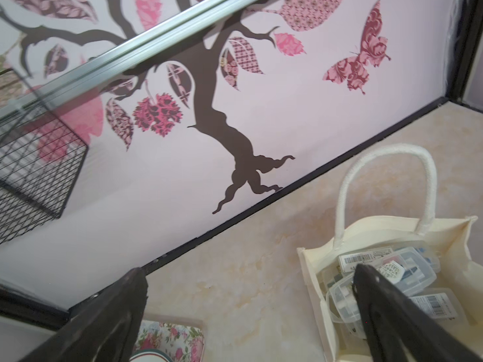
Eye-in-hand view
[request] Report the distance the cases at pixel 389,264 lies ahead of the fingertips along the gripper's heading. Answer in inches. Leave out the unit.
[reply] 5.6
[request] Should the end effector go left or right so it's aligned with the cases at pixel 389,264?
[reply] right
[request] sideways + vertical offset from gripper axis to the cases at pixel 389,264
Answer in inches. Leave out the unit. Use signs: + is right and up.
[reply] 7.6, -6.6
